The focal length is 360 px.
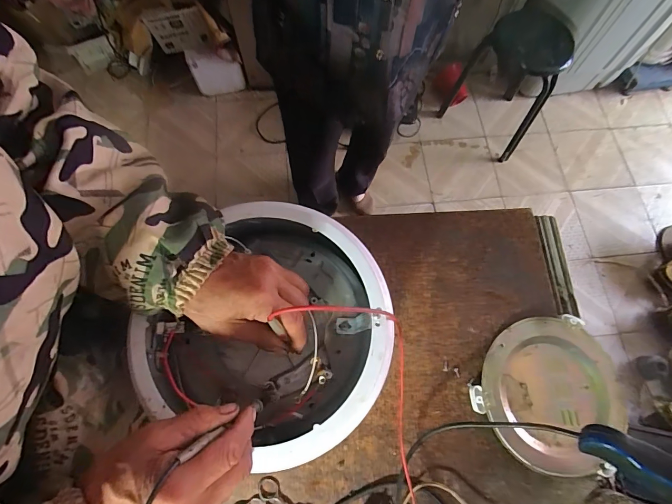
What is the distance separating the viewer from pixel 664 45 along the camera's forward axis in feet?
4.406

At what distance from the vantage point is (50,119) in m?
0.290

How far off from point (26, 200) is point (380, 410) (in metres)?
0.453

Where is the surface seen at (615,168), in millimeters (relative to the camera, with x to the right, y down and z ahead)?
(1110, -330, 1430)

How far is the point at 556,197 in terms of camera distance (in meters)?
1.399

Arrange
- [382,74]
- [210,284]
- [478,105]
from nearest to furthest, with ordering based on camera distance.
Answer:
[210,284] < [382,74] < [478,105]

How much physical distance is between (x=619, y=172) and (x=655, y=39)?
0.481m

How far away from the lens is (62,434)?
0.990 ft

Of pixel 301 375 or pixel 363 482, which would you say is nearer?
pixel 301 375

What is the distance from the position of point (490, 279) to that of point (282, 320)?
375 mm

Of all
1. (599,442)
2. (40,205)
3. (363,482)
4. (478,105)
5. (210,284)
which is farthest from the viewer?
(478,105)

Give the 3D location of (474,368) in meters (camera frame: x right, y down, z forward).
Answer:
(0.199, 0.168, 0.516)

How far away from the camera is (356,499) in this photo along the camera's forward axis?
0.469m

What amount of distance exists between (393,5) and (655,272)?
1409 mm

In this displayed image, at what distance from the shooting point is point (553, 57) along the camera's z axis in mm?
1041

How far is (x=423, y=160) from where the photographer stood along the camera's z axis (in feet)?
4.610

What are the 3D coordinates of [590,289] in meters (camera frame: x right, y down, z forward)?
(0.943, 0.138, 1.336)

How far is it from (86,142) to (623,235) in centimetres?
168.5

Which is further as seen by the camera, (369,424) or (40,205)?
(369,424)

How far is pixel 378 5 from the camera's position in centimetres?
47.7

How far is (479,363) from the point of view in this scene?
518mm

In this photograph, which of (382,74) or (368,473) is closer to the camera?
(368,473)

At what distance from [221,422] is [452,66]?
1.292 m
